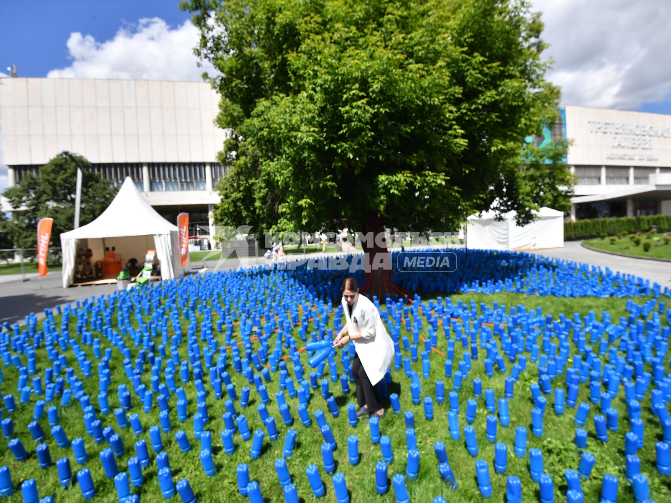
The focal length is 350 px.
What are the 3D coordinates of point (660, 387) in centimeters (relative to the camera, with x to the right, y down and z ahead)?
(360, 151, 378)

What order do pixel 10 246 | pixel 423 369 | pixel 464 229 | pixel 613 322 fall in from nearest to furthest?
pixel 423 369 → pixel 613 322 → pixel 464 229 → pixel 10 246

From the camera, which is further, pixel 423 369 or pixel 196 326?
pixel 196 326

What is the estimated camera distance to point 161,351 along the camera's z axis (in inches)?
233

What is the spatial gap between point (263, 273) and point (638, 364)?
10.8m

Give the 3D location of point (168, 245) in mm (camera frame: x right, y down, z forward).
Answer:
(-6977, -236, 14974)

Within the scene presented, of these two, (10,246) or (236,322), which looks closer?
(236,322)

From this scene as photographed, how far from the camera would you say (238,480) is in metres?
2.90

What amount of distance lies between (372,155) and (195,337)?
5074 mm

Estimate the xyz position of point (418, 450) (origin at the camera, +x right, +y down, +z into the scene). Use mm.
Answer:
(795, 1896, 3331)

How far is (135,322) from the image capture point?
26.0ft

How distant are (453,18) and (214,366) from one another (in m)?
9.44

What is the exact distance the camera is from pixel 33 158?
3993 centimetres

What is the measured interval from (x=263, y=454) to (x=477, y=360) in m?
3.29

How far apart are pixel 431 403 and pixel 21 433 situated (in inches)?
179

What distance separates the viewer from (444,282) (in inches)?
383

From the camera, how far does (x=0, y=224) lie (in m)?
31.4

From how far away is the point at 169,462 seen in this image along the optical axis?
3348 mm

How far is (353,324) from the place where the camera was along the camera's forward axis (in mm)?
3722

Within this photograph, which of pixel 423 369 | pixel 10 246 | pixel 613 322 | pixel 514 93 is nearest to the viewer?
pixel 423 369

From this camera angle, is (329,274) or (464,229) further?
(464,229)

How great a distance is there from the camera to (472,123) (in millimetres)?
8769

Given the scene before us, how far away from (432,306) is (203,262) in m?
19.9
